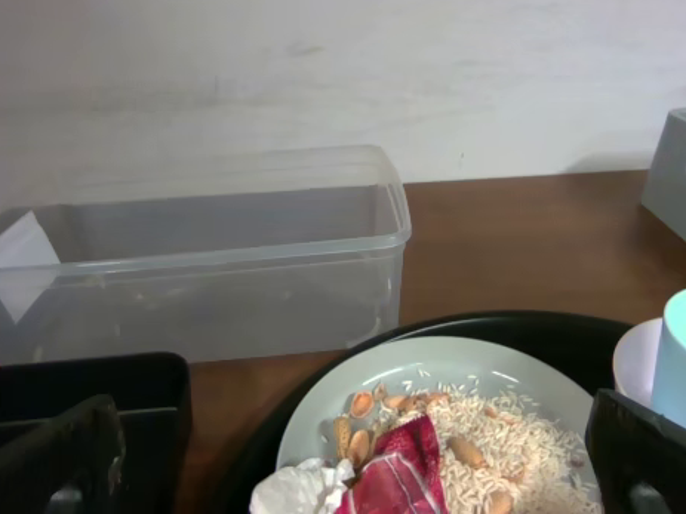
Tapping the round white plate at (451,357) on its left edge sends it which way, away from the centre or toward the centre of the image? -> away from the centre
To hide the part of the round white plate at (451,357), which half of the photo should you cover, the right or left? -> right
